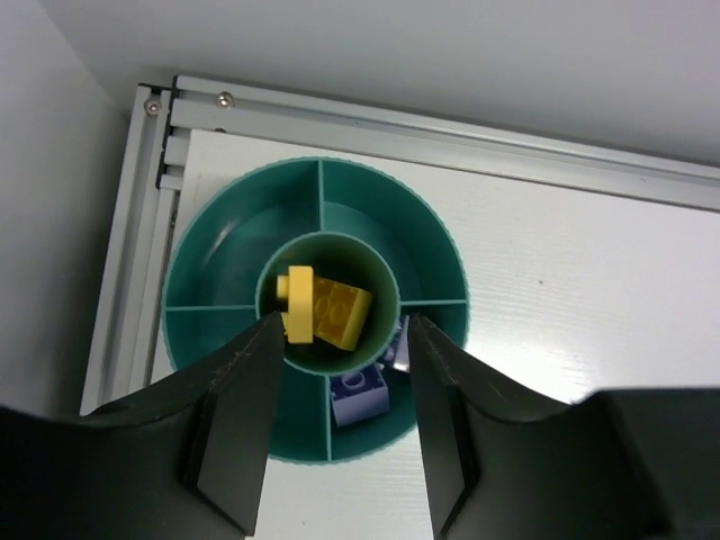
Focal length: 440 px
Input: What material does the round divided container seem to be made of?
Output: It seems to be made of plastic.
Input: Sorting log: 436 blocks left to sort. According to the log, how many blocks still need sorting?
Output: 436 blocks
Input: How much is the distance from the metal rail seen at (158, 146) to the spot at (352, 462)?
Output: Approx. 0.271 m
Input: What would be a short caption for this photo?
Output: Gripper over a round tray of blocks
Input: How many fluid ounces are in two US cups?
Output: 16 fluid ounces
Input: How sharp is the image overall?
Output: Slightly soft and grainy
